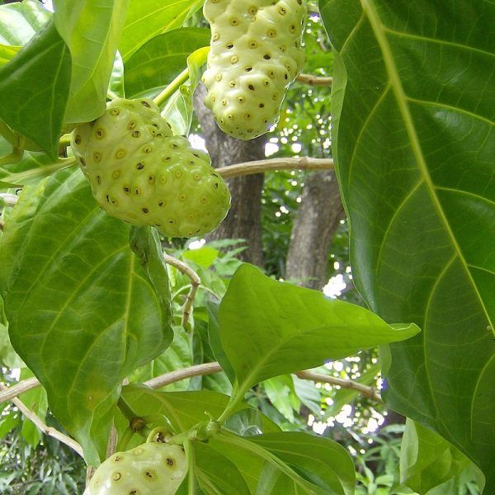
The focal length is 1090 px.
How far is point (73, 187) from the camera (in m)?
0.747
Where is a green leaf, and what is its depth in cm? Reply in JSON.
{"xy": [292, 327], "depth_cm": 65.0}
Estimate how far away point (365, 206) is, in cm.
69.9
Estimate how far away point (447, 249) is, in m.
0.705
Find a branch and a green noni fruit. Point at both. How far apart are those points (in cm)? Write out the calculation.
Branch: pixel (275, 166), depth ≈ 87.7 cm
Green noni fruit: pixel (148, 171), depth ≈ 63.4 cm
Difference across the image ≈ 8.2 cm
Depth difference = 87.7 − 63.4 = 24.3 cm
Total distance = √(difference across the image² + depth difference²) = √(8.2² + 24.3²) = 25.6 cm
